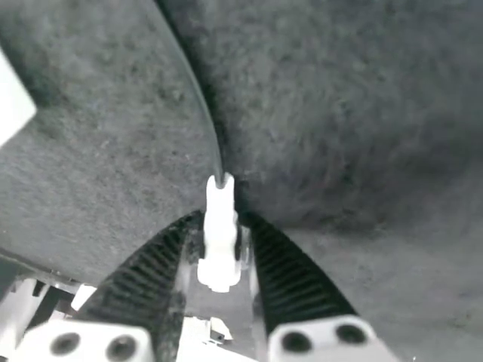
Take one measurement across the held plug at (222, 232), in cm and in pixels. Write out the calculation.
Real span: about 1.2 cm
Endpoints: (203, 230), (237, 234)
Span in pixels = sqrt((237 - 203)^2 + (234 - 230)^2) = 34 px
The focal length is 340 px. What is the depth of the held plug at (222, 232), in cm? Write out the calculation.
Distance from the camera = focal length * real span / span in pixels = 340 * 1.2 / 34 = 12.0 cm
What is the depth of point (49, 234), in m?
0.184
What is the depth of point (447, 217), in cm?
9.9
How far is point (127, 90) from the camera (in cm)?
8.7
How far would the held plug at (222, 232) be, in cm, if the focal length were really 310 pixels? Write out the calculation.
Distance from the camera = focal length * real span / span in pixels = 310 * 1.2 / 34 = 10.9 cm
